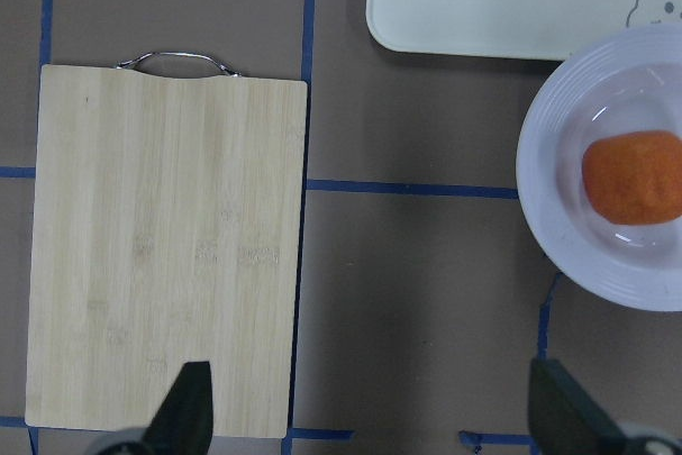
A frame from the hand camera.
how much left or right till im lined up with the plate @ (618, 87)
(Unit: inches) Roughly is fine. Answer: Right: 9 inches
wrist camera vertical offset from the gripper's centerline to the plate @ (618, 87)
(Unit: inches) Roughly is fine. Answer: Up: 4 inches
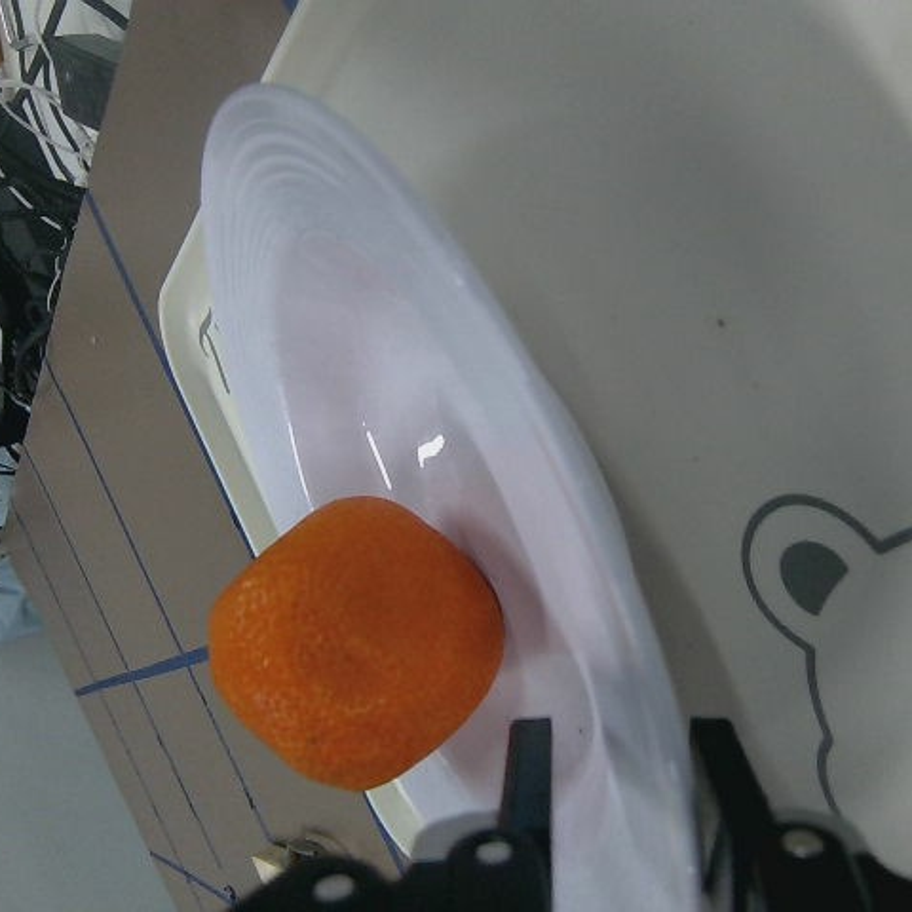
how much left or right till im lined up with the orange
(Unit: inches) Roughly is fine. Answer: Left: 2 inches
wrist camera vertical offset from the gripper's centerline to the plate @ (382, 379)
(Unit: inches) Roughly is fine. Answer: Up: 3 inches
